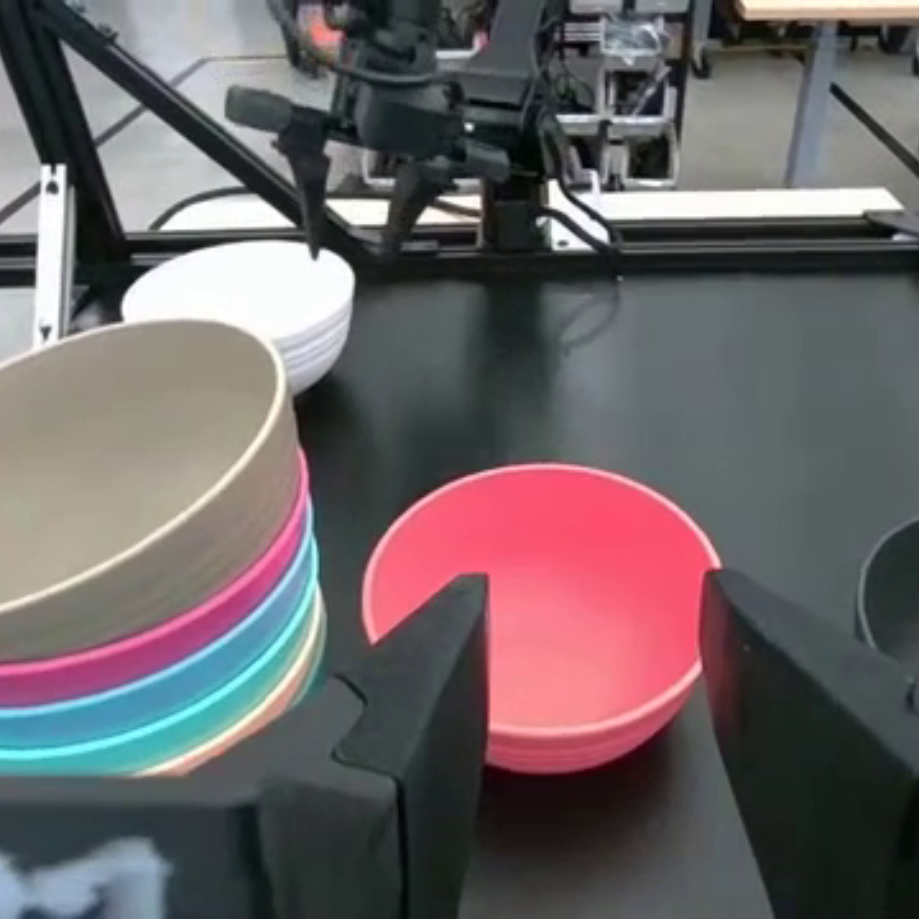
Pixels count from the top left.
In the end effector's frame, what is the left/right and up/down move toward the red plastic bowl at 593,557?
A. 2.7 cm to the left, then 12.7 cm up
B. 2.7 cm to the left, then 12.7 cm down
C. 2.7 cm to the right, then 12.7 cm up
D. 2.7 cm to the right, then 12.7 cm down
D.
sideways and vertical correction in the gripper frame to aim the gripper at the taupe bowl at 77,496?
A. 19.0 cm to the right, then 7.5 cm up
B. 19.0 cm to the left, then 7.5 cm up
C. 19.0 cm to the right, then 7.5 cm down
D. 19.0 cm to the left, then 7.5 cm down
D.
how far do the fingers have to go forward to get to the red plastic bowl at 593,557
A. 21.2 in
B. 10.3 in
B.
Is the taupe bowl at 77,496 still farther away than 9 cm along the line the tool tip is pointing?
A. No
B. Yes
B.
